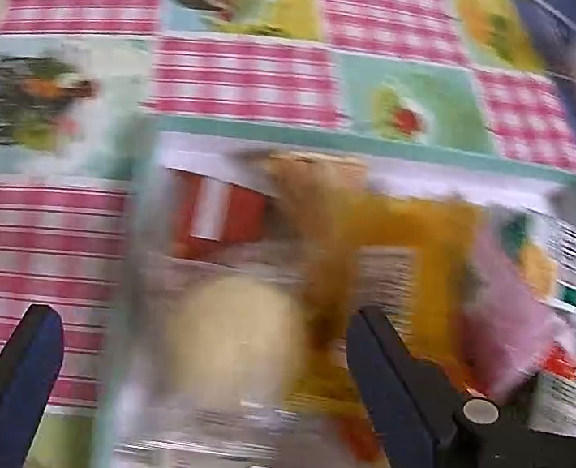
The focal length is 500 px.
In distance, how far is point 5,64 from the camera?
0.287 m

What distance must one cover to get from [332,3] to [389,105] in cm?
10.3

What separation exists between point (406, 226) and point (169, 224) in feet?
0.425

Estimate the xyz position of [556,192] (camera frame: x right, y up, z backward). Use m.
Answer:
(0.198, 0.025, -0.325)

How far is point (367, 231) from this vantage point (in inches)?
7.67

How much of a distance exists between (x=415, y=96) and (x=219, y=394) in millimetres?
261

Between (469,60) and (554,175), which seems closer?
(554,175)

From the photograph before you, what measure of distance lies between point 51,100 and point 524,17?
44.3 cm

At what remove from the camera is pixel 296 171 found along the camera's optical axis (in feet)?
0.842

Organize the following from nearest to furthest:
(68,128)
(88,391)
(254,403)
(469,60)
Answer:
(254,403) → (88,391) → (68,128) → (469,60)

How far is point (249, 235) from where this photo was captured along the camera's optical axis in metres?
0.244

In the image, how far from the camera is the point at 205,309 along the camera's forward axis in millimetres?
187

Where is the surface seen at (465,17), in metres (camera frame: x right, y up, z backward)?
(0.169, 0.189, -0.404)

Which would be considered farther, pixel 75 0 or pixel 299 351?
pixel 75 0

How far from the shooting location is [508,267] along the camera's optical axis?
23.1cm

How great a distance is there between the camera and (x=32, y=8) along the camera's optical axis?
31.0cm

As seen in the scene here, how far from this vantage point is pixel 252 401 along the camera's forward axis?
0.566ft

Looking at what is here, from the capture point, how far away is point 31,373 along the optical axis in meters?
0.087

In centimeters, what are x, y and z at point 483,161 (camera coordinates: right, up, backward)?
(12.7, 4.3, -30.0)

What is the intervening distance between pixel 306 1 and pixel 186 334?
28.7cm

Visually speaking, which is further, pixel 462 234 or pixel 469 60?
pixel 469 60

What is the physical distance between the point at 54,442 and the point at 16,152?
170 millimetres

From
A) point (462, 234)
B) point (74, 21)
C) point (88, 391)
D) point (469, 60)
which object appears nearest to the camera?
point (462, 234)
